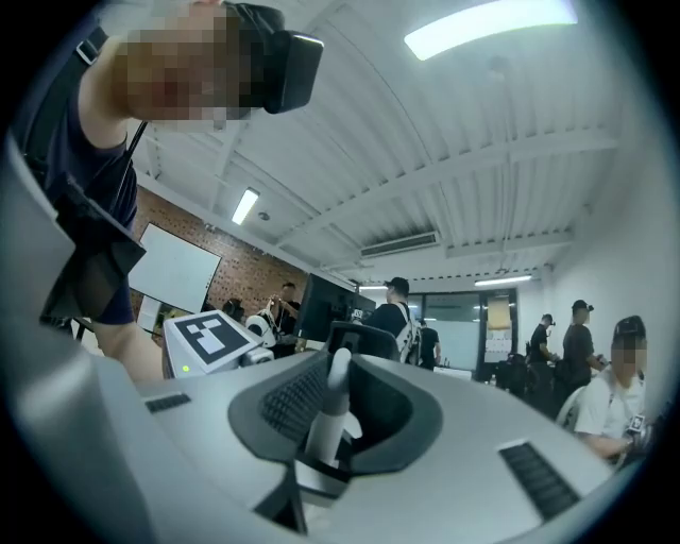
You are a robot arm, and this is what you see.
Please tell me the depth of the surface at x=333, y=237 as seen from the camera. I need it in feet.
10.9 feet.
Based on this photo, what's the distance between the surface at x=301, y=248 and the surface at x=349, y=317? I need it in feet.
8.7 feet.
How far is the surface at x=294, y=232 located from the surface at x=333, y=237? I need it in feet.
2.7 feet.
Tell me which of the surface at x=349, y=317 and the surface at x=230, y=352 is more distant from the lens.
The surface at x=349, y=317.
